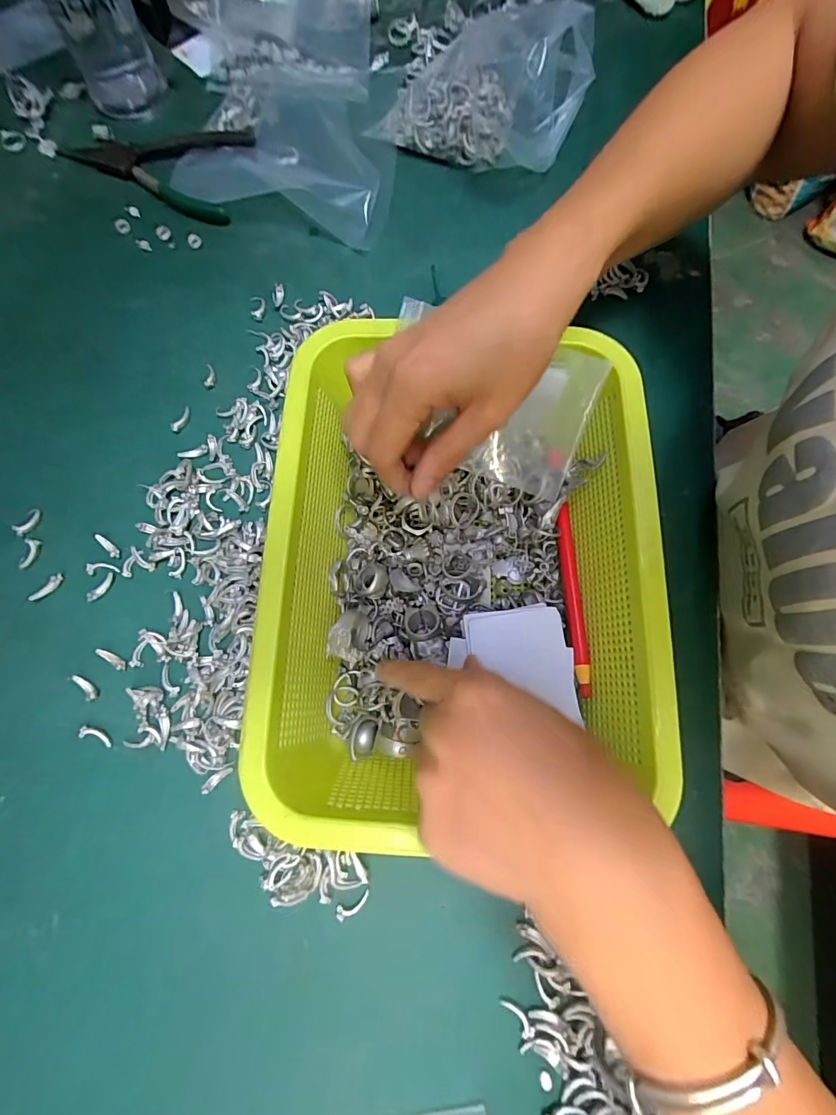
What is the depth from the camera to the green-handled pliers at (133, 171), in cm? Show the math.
Edge pixels: (56, 154), (255, 142)
True span parallel to the image plane ≈ 16.9 cm
Apparent span = sqrt((255 - 56)^2 + (154 - 142)^2) = 199 px
Focal length ≈ 460 px
Depth = focal length * true span / apparent span = 460 * 16.9 / 199 = 39.1 cm
